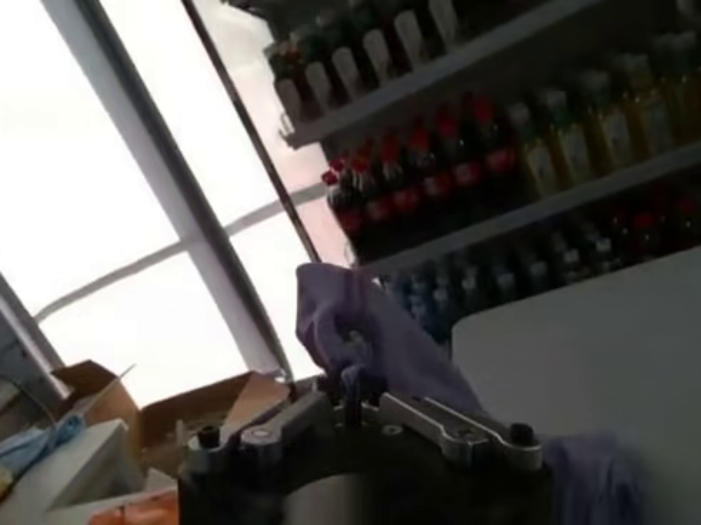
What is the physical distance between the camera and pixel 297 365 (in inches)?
84.57

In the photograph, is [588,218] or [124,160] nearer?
[588,218]

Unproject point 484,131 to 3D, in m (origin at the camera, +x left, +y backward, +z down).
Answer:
(-0.281, -1.017, -0.275)

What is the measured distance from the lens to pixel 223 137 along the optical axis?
1773 millimetres

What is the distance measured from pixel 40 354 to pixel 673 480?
8.985 ft

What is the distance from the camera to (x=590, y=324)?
488 mm

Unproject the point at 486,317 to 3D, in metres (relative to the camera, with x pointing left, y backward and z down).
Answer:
(-0.163, -0.582, 0.067)

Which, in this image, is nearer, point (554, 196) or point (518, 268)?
point (554, 196)

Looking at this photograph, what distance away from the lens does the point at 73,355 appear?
236.6 cm

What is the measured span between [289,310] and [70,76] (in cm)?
127.7

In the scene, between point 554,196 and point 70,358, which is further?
point 70,358

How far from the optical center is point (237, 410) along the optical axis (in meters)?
1.84

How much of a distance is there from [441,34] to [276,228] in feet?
3.54

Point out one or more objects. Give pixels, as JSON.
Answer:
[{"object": "purple cloth", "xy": [379, 335]}]

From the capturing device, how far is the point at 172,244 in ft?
6.61

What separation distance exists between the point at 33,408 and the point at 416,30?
2.33 metres

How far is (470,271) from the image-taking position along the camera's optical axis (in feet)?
3.94

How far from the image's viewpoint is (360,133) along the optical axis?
139.8cm
